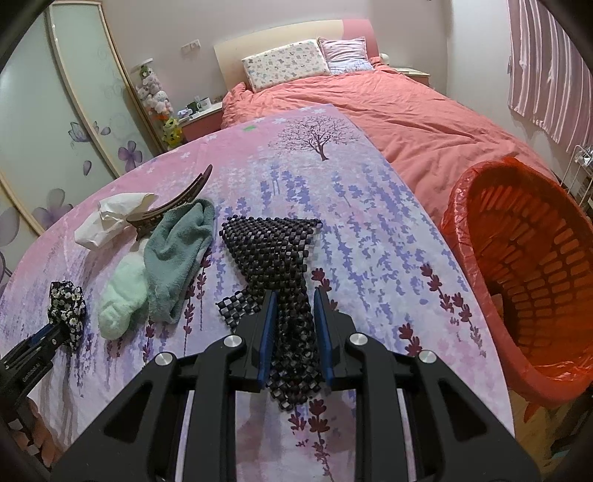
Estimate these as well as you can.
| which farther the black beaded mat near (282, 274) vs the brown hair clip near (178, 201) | the brown hair clip |
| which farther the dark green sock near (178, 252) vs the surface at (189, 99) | the surface at (189, 99) |
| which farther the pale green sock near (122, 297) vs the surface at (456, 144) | the surface at (456, 144) |
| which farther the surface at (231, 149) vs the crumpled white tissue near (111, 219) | the surface at (231, 149) |
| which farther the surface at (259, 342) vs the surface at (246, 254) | the surface at (246, 254) |
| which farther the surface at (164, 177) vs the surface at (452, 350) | the surface at (164, 177) |
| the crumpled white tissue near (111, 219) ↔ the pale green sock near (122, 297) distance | 4.6 inches |
